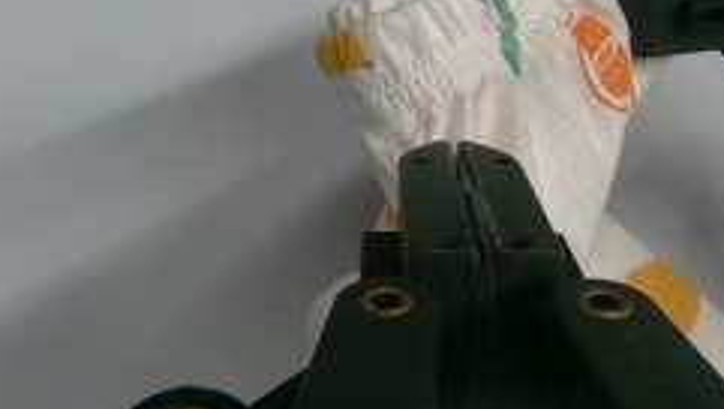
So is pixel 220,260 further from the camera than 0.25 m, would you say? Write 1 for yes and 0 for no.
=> 0
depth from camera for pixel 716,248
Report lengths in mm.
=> 275 mm
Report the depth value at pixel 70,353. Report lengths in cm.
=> 14.4 cm
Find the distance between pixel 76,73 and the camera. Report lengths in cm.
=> 18.1 cm
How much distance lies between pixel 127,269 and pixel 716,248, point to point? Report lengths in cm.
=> 23.8 cm
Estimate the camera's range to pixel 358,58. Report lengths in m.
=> 0.102 m
